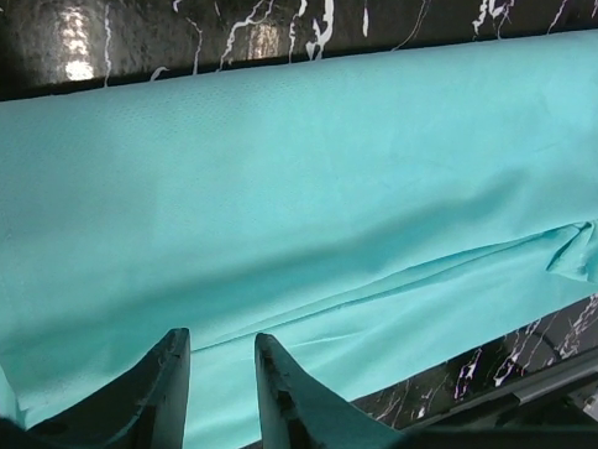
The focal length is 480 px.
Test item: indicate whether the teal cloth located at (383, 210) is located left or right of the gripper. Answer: Right
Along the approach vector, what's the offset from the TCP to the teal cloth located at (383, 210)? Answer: 104 millimetres
